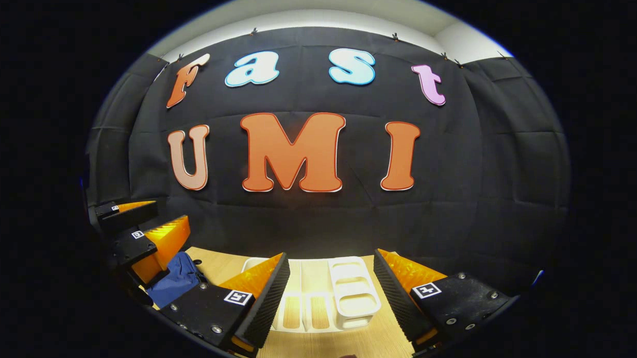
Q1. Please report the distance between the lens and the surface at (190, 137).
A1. 0.542m.

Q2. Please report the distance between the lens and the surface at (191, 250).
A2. 0.619m.

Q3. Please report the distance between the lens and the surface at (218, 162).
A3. 0.572m.

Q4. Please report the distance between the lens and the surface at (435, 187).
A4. 0.608m.

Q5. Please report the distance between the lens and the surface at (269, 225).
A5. 0.623m.

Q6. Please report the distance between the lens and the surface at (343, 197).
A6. 0.605m.

